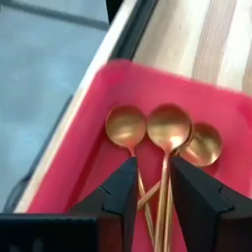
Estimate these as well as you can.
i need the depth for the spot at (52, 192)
Looks like 16.6 cm.

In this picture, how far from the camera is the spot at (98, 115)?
I'd estimate 20.0 cm.

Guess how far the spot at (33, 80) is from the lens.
That's 117.5 cm.

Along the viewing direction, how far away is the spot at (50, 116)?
Approximately 109.2 cm.

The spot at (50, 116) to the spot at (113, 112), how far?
About 95.7 cm apart.

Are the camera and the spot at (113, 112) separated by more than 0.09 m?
Yes.

